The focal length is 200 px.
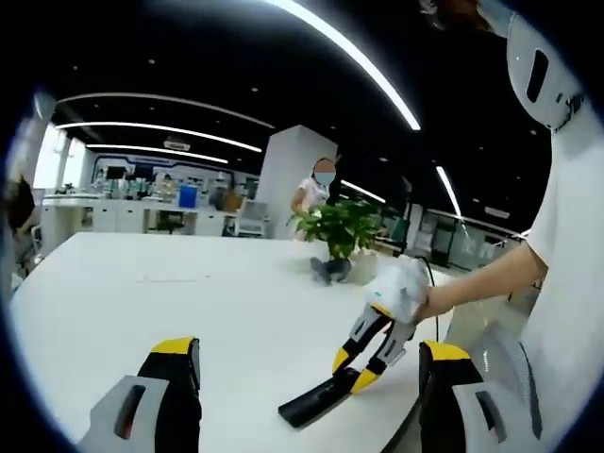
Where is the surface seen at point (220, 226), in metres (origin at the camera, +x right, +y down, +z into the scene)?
(-1.225, -0.213, 2.467)

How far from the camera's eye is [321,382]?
0.259 m

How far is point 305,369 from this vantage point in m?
0.284

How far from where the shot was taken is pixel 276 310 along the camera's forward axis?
0.461 metres

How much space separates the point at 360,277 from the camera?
2.586ft

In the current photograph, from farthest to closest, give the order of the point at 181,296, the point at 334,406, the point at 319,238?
the point at 319,238 > the point at 181,296 > the point at 334,406

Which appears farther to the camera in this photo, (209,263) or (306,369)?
(209,263)

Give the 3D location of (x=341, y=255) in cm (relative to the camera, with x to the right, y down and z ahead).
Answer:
(11.8, 5.4, 80.0)

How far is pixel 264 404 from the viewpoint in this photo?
19.6 centimetres

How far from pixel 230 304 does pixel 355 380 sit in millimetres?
329

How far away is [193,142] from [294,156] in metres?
3.283

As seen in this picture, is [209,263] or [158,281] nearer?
[158,281]

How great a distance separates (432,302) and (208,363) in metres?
0.347

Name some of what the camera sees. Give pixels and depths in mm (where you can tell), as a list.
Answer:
- white table [189,284]: 465 mm
- remote [317,401]: 207 mm
- potted plant [340,230]: 776 mm
- person [317,188]

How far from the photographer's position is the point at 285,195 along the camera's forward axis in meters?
2.912

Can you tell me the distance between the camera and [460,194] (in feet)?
12.027

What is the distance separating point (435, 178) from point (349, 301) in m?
4.122

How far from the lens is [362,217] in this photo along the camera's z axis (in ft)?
2.656
